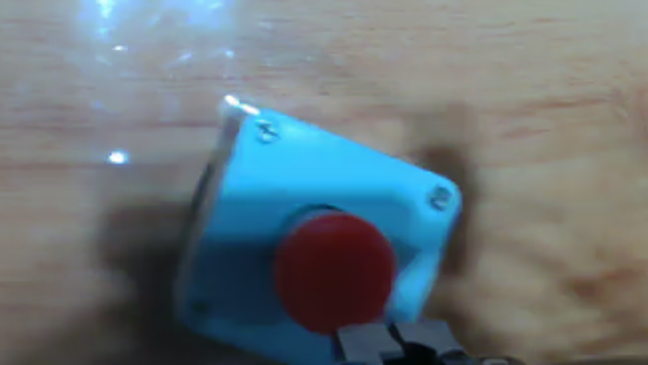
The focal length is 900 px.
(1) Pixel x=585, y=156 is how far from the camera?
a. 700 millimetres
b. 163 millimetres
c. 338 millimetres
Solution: c. 338 millimetres
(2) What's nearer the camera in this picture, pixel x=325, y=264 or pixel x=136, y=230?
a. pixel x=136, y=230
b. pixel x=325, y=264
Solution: b. pixel x=325, y=264
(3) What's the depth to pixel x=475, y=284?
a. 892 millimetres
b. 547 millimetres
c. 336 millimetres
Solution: c. 336 millimetres
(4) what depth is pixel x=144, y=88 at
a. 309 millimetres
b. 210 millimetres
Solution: a. 309 millimetres
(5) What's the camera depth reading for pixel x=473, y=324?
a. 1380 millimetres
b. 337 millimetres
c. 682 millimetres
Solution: b. 337 millimetres
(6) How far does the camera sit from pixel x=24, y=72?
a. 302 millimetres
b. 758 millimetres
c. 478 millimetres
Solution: a. 302 millimetres
